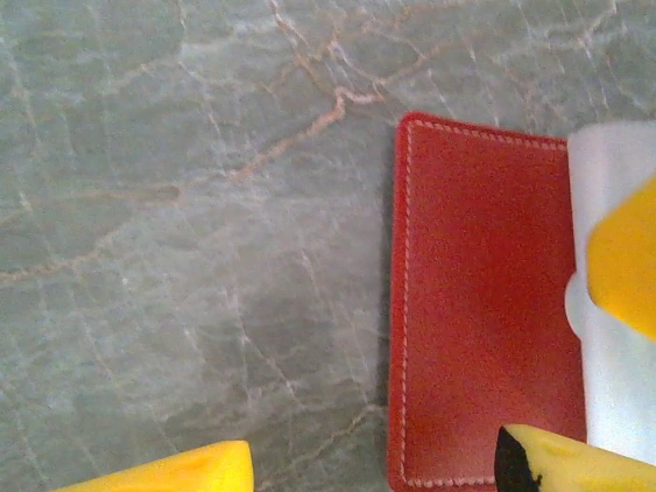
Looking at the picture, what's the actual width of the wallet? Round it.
About 5 cm across.
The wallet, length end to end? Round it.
Estimated 10 cm.
